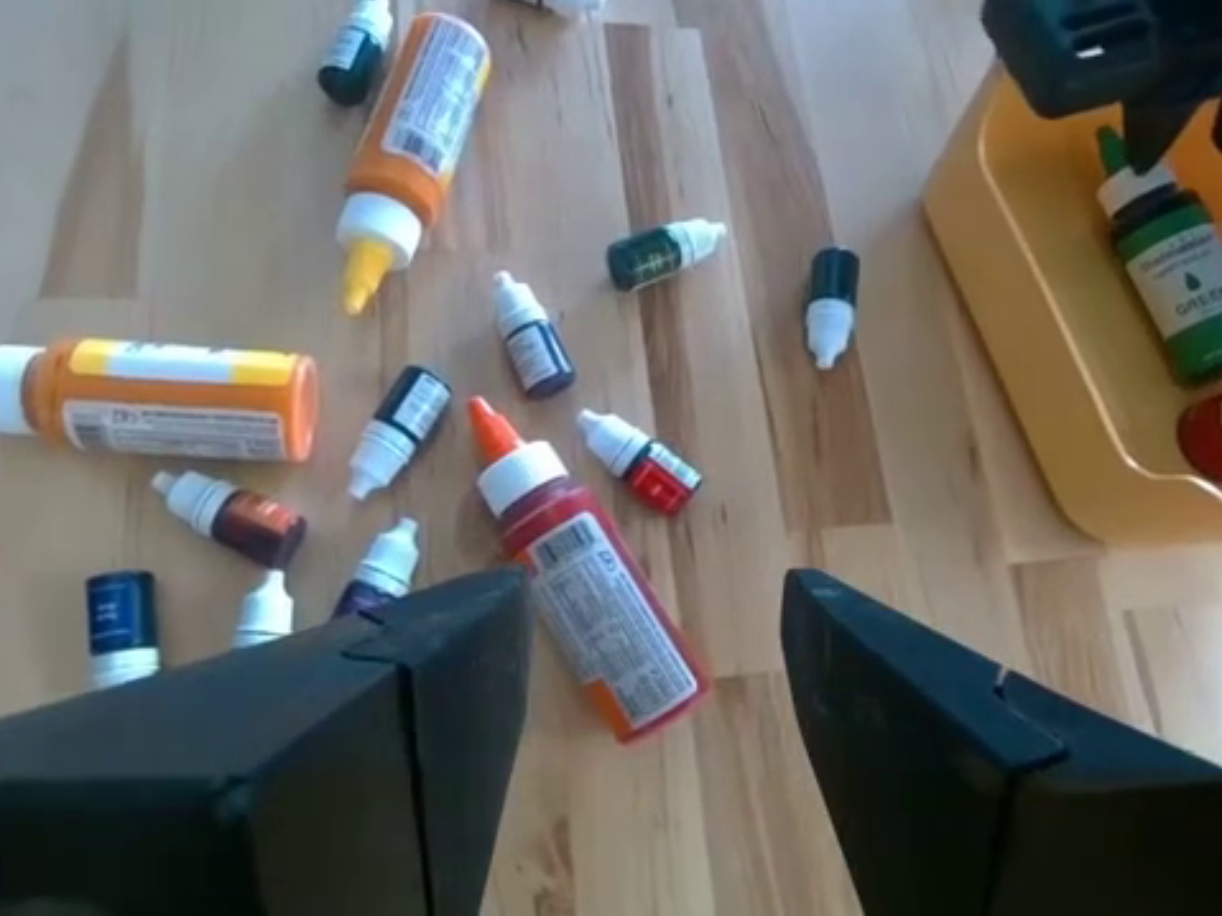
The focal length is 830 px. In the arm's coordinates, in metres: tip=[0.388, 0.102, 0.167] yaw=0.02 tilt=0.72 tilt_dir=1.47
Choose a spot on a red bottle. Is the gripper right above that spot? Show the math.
Red bottle: pixel (580, 572)
Going straight down, the gripper lands at: (564, 699)
Error right in the picture: about 0.002 m
Error up in the picture: about 0.035 m
Picture right, in the arm's axes = (cos(yaw), sin(yaw)) = (cos(0.02), sin(0.02)) = (1.000, 0.020)
Picture up, in the arm's axes = (-sin(yaw), cos(yaw)) = (-0.020, 1.000)
Move = error right * picture right + error up * picture up = 0.002 * (1.000, 0.020) + 0.035 * (-0.020, 1.000) = (0.001, 0.035) m
Goal = tip + move = (0.388, 0.102) + (0.001, 0.035) = (0.389, 0.137) m
Distance to move = sqrt(0.001^2 + 0.035^2) = 0.035 m
Lined up (within 0.02 m)? 0.035 >= 0.02, so no
